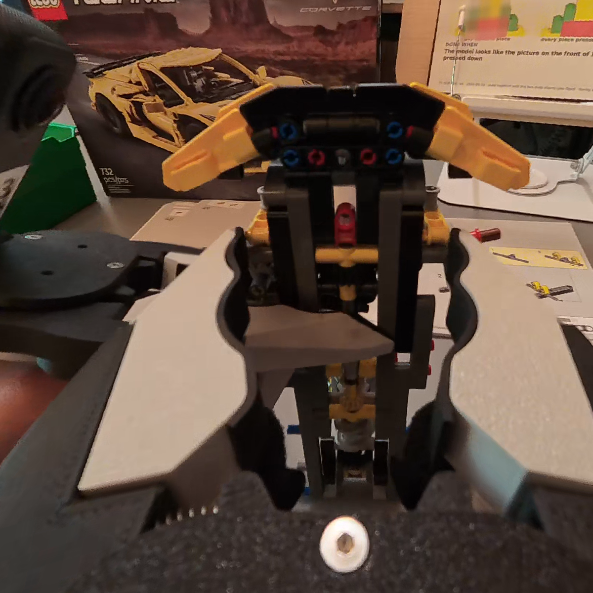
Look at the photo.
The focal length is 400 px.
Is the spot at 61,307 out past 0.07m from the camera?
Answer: yes
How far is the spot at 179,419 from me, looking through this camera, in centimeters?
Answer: 7cm
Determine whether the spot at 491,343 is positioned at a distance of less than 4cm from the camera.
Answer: no
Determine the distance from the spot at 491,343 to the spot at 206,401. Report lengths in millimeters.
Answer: 58mm
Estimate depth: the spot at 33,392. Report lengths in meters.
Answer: 0.15m
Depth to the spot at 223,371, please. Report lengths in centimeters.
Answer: 8cm
